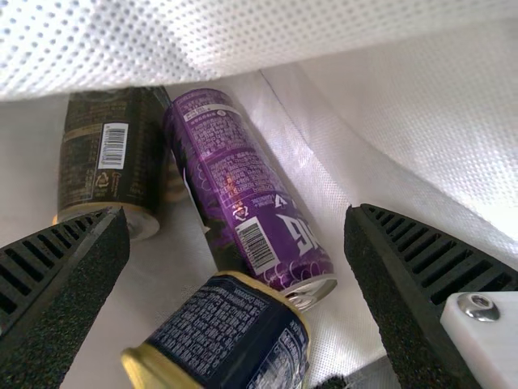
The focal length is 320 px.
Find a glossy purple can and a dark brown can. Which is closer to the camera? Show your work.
Glossy purple can: at (243, 186), depth ~ 16.9 cm
Dark brown can: at (109, 155), depth ~ 20.1 cm
Depths: 16.9 < 20.1
Answer: glossy purple can
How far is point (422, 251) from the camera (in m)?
0.08
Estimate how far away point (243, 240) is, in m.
0.16
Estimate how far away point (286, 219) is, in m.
0.16
